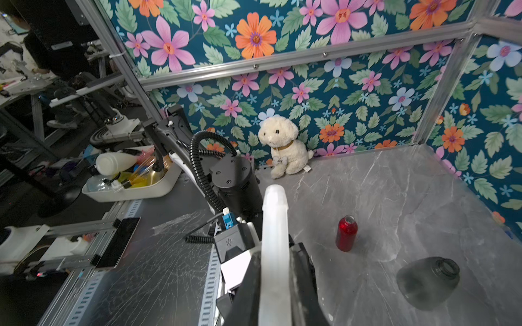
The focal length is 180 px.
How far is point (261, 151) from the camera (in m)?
0.810
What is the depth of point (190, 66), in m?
0.571
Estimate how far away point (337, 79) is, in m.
0.625
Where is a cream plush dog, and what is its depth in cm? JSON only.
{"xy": [278, 132], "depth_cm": 66.7}
